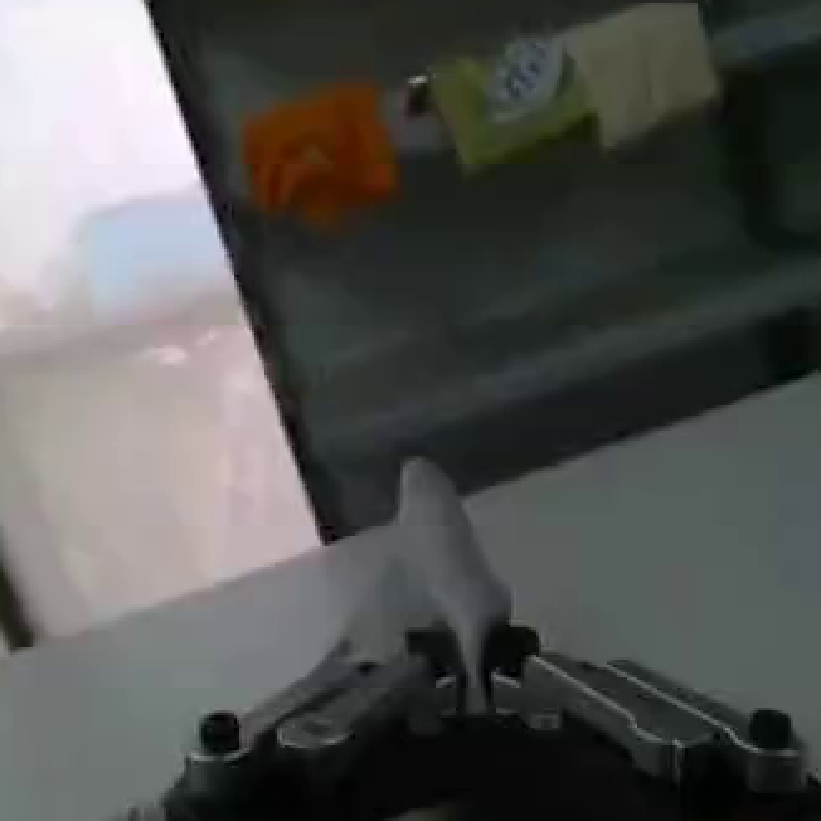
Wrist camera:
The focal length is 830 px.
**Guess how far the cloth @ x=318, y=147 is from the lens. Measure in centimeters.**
I'd estimate 103.9 cm.

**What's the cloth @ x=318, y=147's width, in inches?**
7.2 in wide.

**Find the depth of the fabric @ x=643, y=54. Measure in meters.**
The camera is 1.109 m from the fabric @ x=643, y=54.

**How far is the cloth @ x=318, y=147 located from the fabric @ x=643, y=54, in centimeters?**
It comes to 45.8 cm.

